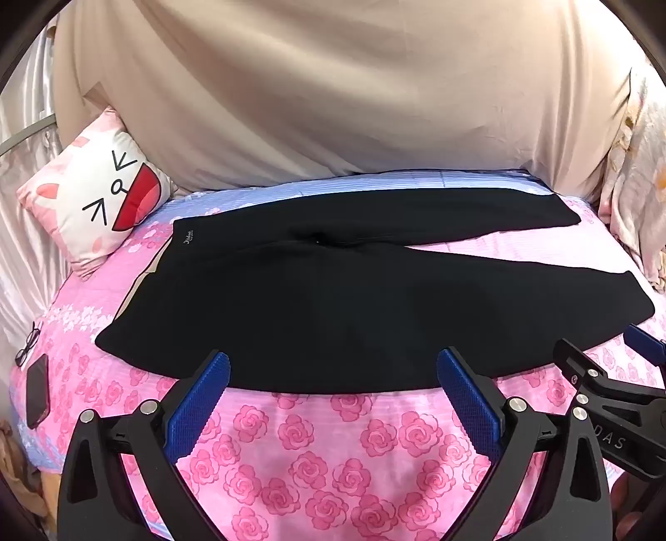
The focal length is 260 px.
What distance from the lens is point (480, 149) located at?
0.438m

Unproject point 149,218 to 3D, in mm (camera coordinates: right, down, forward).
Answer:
(-509, -171, 563)

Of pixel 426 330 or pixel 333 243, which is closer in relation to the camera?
pixel 426 330

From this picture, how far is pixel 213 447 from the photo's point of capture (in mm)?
175

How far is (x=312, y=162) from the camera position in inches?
20.54

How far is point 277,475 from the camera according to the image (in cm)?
15.9

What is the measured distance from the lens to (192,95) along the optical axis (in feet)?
1.217

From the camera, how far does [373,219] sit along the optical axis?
0.380 m

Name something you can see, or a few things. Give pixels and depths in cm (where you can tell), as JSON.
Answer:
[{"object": "pink rose-print sheet", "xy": [333, 458], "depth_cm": 17.0}, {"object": "phone", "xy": [38, 391]}, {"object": "beige cover", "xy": [333, 83], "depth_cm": 34.5}, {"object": "cartoon-face pillow", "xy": [100, 196]}]

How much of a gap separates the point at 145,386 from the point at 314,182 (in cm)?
51.5

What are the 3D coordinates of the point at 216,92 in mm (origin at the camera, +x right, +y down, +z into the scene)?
(-234, -373, 370)

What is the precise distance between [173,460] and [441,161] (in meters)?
0.604

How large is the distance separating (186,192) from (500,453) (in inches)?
30.76

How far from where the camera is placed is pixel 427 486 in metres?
0.141

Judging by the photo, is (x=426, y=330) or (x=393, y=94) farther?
(x=393, y=94)

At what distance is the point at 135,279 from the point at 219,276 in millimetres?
207

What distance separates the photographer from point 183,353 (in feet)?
0.806

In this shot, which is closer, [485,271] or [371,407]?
[371,407]
